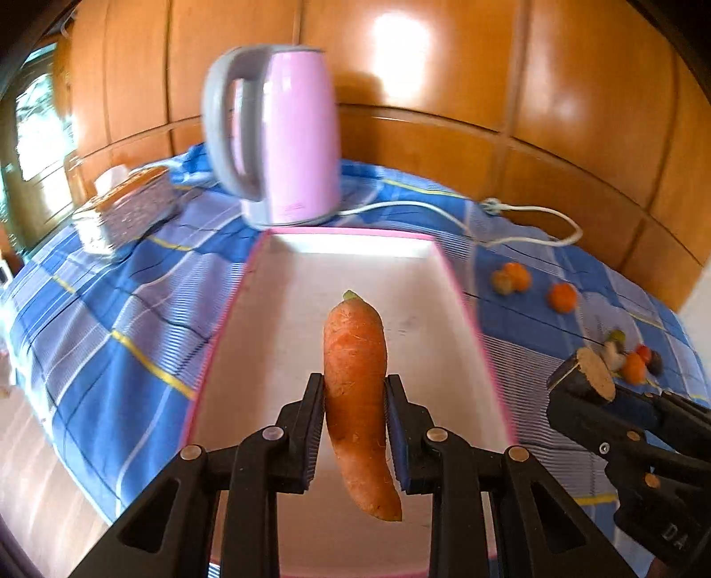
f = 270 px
<question>What depth does the camera see the spot at pixel x=164, y=378 at? A rough figure will do.</question>
<answer>17 cm</answer>
<question>Depth reading at the spot at pixel x=169, y=140? A rough figure will do.</question>
<answer>49 cm</answer>
<question>how about the spot at pixel x=382, y=477, is it farther than 5 cm from the camera</question>
<answer>Yes</answer>
<question>Distance of the spot at pixel x=342, y=381 from the lens? A rough figure will do.</question>
<answer>11 cm</answer>
<question>From this vantage point, how far off is the spot at pixel x=190, y=515? A rough figure will do.</question>
<answer>4 cm</answer>
